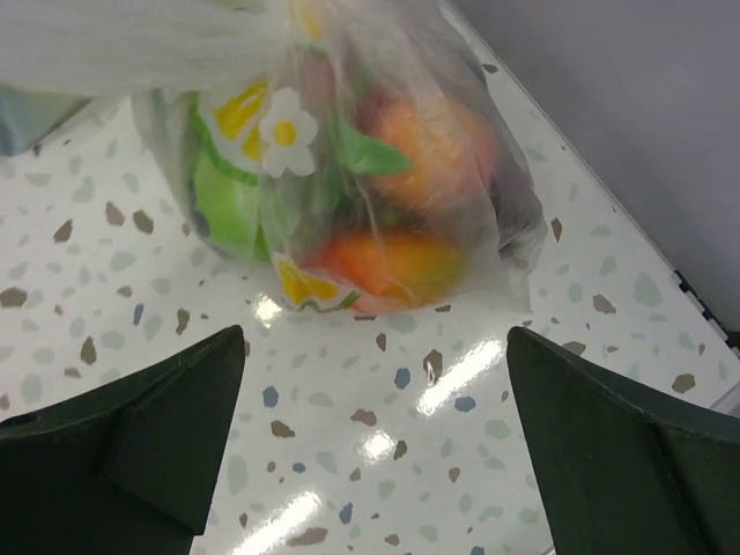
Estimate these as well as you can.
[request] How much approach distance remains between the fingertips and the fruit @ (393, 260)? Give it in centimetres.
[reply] roughly 8.0 centimetres
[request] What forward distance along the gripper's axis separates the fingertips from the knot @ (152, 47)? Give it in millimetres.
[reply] roughly 92 millimetres
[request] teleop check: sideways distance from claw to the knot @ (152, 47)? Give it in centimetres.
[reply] 8.3 centimetres to the left
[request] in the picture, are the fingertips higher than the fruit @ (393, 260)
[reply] no
